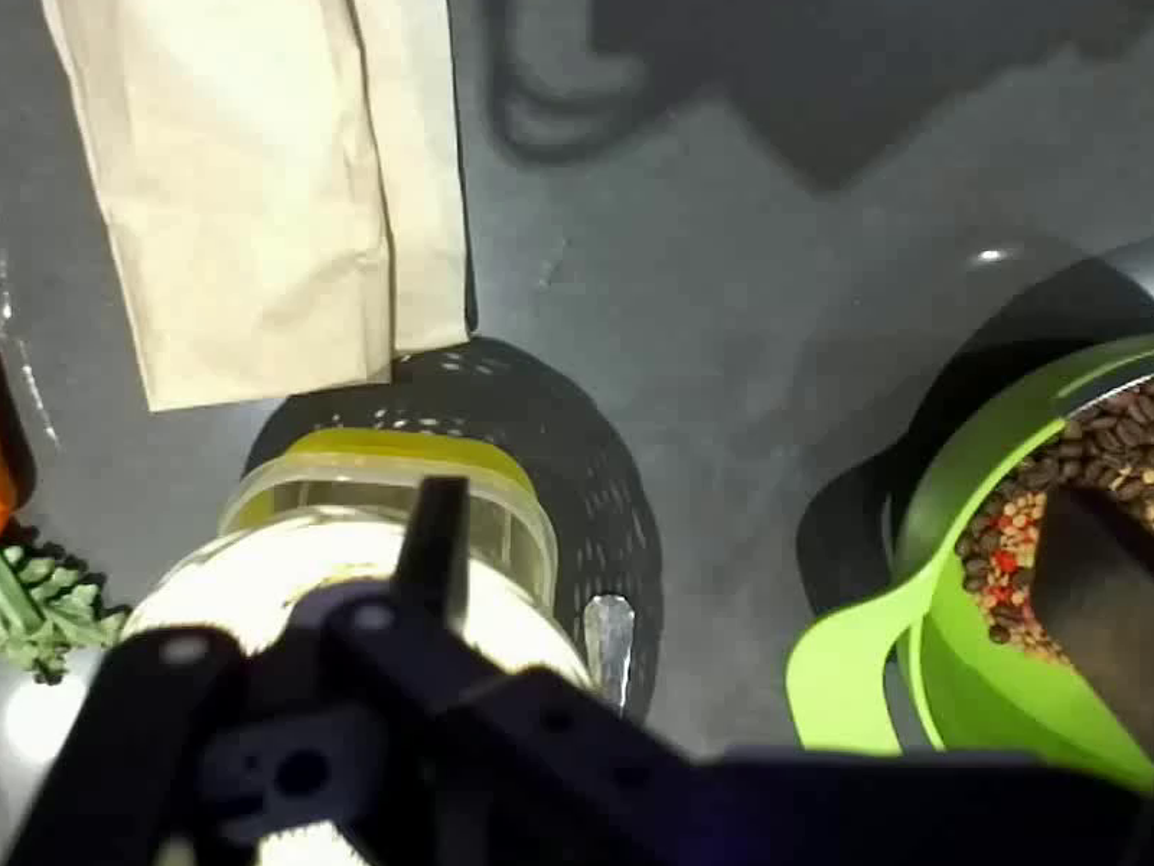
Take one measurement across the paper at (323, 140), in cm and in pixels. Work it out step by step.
Real size ≈ 12.7 cm
Endpoints: (91, 170), (453, 124)
Size in the image = sqrt((453 - 91)^2 + (170 - 124)^2) = 365 px
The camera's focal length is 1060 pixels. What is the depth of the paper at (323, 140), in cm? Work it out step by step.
Depth = focal length * real size / size in the image = 1060 * 12.7 / 365 = 36.9 cm
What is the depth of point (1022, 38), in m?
0.36
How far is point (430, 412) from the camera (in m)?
0.40
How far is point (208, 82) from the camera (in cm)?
36.1
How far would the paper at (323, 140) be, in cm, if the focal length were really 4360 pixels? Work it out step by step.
Depth = focal length * real size / size in the image = 4360 * 12.7 / 365 = 151.7 cm
